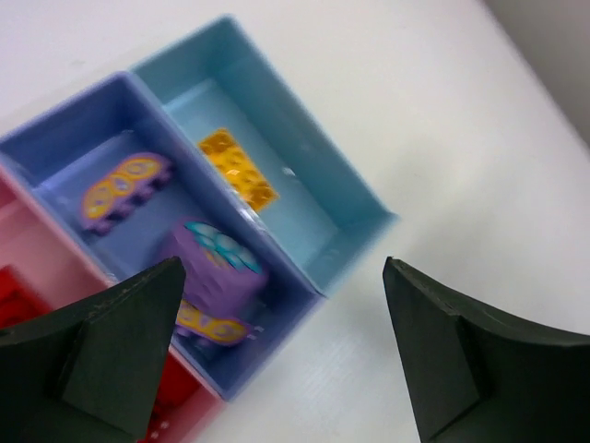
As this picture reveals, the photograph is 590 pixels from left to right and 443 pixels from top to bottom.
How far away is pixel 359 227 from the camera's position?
261mm

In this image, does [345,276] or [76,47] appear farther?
[76,47]

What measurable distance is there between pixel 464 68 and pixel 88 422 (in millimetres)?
439

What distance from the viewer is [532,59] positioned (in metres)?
0.469

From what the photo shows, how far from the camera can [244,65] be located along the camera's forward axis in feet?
0.788

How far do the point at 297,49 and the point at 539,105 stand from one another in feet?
1.023

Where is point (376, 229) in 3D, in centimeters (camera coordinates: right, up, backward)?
(5.1, -0.5, -23.5)

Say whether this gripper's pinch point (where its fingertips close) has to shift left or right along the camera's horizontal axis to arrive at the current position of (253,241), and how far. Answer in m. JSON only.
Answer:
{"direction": "left", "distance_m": 0.021}

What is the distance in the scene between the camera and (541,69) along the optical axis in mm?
471

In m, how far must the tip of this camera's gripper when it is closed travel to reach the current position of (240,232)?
0.085

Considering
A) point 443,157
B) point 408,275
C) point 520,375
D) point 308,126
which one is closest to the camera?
point 520,375

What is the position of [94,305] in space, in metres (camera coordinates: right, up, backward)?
(-0.054, -0.022, -0.094)

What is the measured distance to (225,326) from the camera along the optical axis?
223 millimetres

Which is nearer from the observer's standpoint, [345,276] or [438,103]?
[345,276]

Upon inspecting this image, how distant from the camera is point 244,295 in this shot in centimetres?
22.5

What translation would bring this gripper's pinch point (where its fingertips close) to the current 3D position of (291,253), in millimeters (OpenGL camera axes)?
(2, -6, -130)

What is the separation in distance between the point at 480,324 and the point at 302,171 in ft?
0.690

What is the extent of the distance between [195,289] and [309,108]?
0.182 metres

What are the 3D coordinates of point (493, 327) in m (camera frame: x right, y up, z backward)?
(0.041, -0.022, -0.076)

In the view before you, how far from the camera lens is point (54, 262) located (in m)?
0.222

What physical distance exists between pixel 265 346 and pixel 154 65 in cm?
17.1

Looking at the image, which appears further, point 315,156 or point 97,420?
point 315,156

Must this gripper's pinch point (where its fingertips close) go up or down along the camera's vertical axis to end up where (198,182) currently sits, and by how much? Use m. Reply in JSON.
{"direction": "up", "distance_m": 0.043}

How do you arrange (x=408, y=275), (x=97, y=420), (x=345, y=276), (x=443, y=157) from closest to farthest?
(x=97, y=420) → (x=408, y=275) → (x=345, y=276) → (x=443, y=157)

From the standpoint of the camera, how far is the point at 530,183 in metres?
0.399

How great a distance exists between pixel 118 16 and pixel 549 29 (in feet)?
1.577

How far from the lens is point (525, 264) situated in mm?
375
